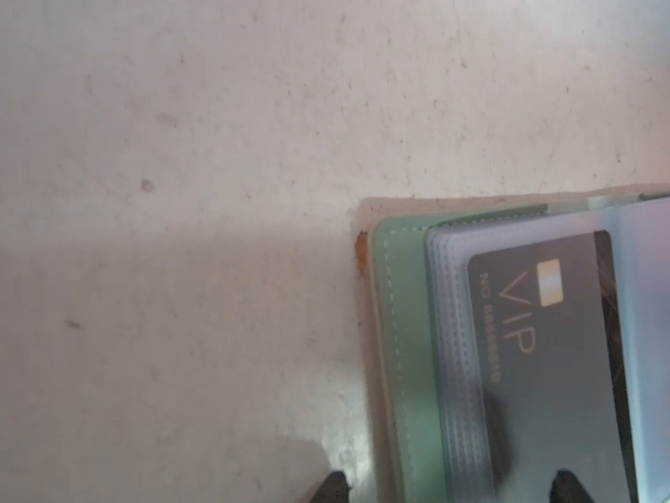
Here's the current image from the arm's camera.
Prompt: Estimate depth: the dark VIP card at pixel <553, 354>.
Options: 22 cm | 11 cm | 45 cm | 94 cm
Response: 11 cm

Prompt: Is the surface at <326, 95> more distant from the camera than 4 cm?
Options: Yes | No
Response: Yes

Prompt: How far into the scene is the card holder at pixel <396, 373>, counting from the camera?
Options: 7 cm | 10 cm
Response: 10 cm

